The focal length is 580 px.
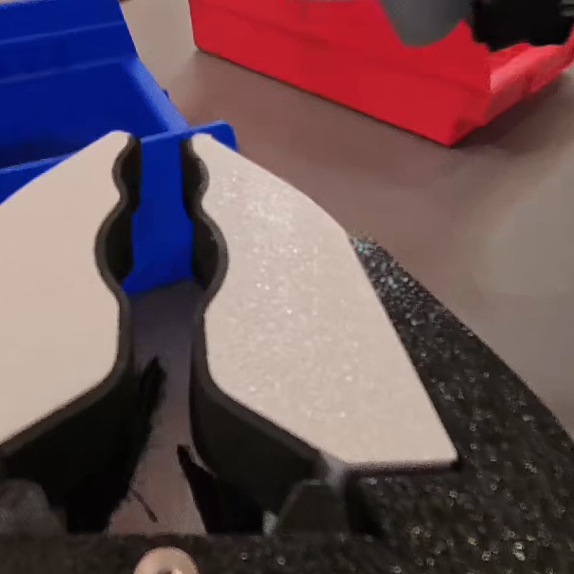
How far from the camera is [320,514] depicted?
0.065m

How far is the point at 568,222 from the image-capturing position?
0.382 m

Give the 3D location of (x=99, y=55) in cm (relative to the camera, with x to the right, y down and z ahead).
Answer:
(-13.7, -17.2, 38.9)

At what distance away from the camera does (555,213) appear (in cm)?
38.8

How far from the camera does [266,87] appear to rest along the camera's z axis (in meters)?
0.484

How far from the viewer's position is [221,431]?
0.076m

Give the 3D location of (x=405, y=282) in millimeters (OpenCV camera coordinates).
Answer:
(17, -2, 94)

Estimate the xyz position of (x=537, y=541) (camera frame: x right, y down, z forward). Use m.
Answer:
(0.023, 0.023, 0.068)

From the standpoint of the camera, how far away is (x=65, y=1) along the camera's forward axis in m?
0.353

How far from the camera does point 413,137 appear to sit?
441mm

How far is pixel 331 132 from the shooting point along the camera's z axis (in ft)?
1.438

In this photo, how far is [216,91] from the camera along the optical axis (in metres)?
0.473
